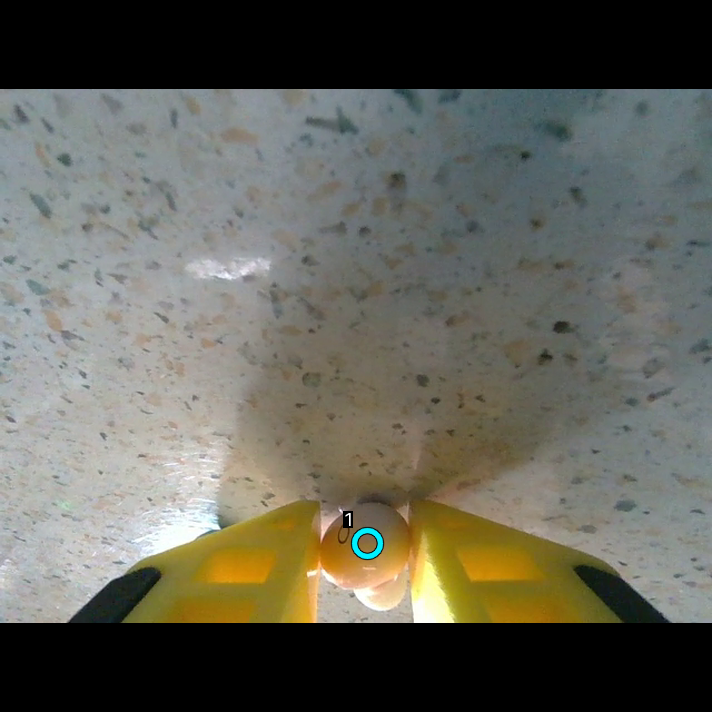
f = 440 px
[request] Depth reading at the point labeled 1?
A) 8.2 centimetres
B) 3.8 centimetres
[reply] A
